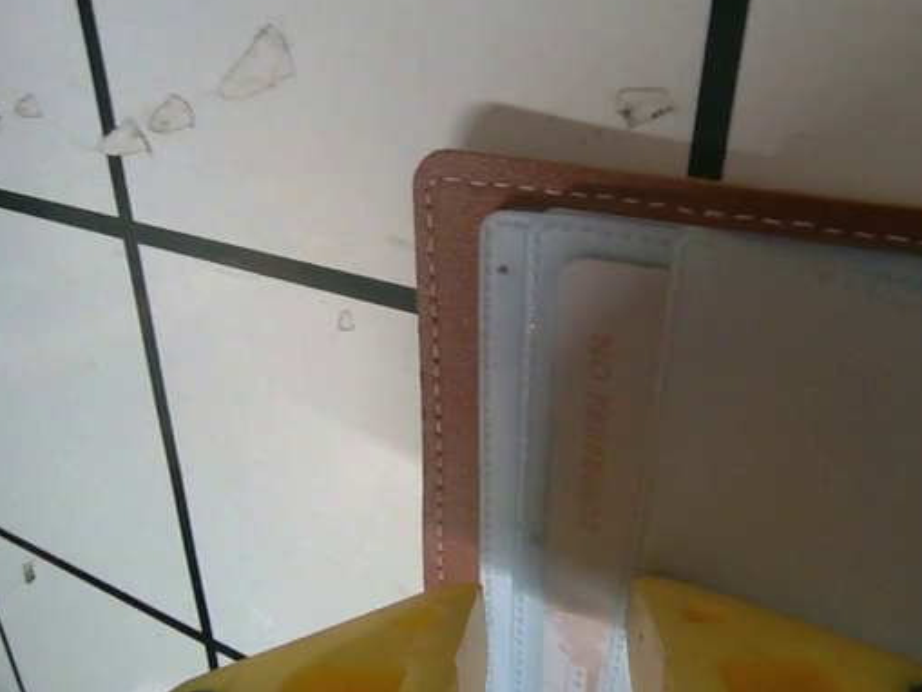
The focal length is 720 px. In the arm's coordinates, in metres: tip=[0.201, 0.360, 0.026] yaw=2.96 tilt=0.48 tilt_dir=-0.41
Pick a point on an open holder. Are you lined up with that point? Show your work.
Open holder: pixel (448, 366)
Where the gripper would land: (572, 599)
Offset right in the image ≈ -0.018 m
Offset up in the image ≈ 0.030 m
Image right, in the arm's axes = (cos(yaw), sin(yaw)) = (cos(2.96), sin(2.96)) = (-0.984, 0.181)
Image up, in the arm's axes = (-sin(yaw), cos(yaw)) = (-0.181, -0.984)
Move = offset right × image right + offset up × image up = -0.018 × (-0.984, 0.181) + 0.030 × (-0.181, -0.984) = (0.012, -0.033) m
Goal = tip + move = (0.201, 0.360) + (0.012, -0.033) = (0.213, 0.327) m
Length of the move = √(0.012² + (-0.033)²) = 0.035 m
Lined up (within 0.02 m)? 0.035 ≥ 0.02, so no
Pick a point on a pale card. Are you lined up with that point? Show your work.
Pale card: pixel (598, 439)
Where the gripper would land: (572, 599)
Offset right in the image ≈ 0.005 m
Offset up in the image ≈ 0.025 m
Image right, in the arm's axes = (cos(yaw), sin(yaw)) = (cos(2.96), sin(2.96)) = (-0.984, 0.181)
Image up, in the arm's axes = (-sin(yaw), cos(yaw)) = (-0.181, -0.984)
Move = offset right × image right + offset up × image up = 0.005 × (-0.984, 0.181) + 0.025 × (-0.181, -0.984) = (-0.009, -0.024) m
Goal = tip + move = (0.201, 0.360) + (-0.009, -0.024) = (0.192, 0.336) m
Length of the move = √((-0.009)² + (-0.024)²) = 0.026 m
Lined up (within 0.02 m)? 0.026 ≥ 0.02, so no
